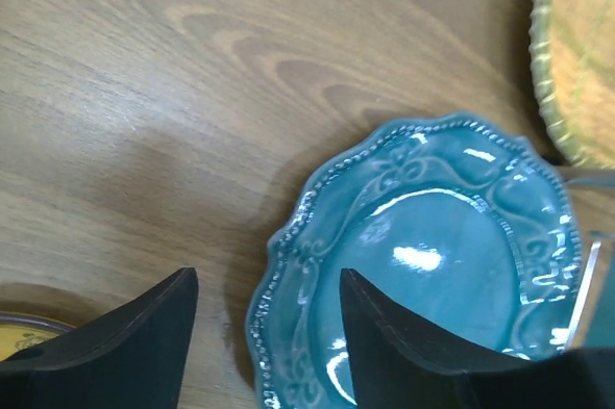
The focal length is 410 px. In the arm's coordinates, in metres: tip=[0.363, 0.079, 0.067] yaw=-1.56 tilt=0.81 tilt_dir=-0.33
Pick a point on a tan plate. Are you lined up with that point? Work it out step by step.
Tan plate: at (571, 33)
Spot straight below the gripper: (235, 253)
Offset right in the image ~ 0.191 m
Offset up in the image ~ 0.117 m
Image right, in the arm's axes = (cos(yaw), sin(yaw)) = (cos(-1.56), sin(-1.56)) = (0.011, -1.000)
Image up, in the arm's axes = (-sin(yaw), cos(yaw)) = (1.000, 0.011)
Move = offset right * image right + offset up * image up = 0.191 * (0.011, -1.000) + 0.117 * (1.000, 0.011) = (0.119, -0.190) m
Target = tip + move = (0.363, 0.079) + (0.119, -0.190) = (0.482, -0.111) m
Length of the move = sqrt(0.119**2 + (-0.190)**2) = 0.224 m
Lined up (within 0.02 m)? 0.224 >= 0.02, so no
